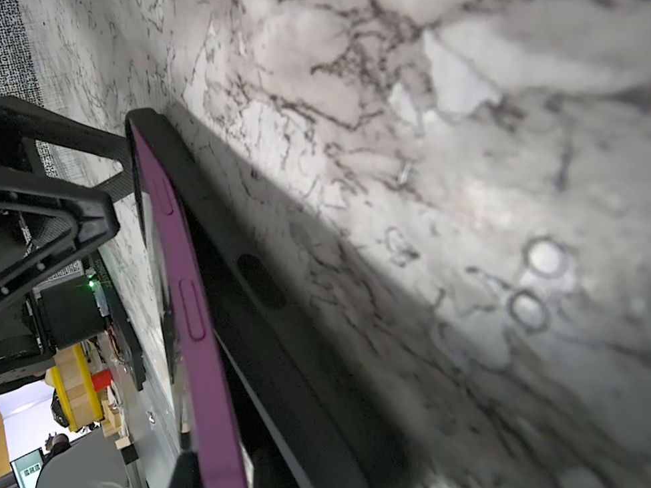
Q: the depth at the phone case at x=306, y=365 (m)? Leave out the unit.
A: 0.101
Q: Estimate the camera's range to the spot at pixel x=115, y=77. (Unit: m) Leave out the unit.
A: 0.200
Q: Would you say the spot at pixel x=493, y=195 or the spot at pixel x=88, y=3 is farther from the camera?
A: spot at pixel x=88, y=3
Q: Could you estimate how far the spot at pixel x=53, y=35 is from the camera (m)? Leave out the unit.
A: 0.316
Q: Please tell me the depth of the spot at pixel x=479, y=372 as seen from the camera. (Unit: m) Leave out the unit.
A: 0.078
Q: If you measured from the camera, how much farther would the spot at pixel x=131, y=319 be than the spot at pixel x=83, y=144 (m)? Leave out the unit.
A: 0.201
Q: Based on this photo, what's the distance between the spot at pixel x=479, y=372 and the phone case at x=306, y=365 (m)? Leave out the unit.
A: 0.037
